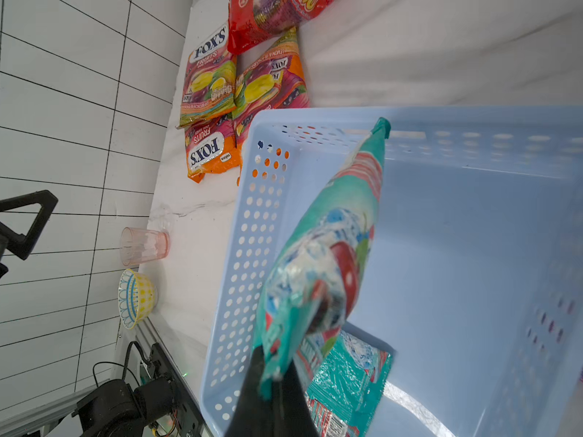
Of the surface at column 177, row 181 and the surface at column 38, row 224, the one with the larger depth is the surface at column 177, row 181.
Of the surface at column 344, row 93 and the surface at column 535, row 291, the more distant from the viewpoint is the surface at column 344, row 93.
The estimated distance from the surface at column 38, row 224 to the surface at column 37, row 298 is 39 cm.
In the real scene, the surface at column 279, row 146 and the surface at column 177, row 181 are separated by 31 cm, point to point.
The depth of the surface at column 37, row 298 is 48 cm.
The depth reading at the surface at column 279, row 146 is 29 cm.
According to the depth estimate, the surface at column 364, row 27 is 28 cm from the camera.
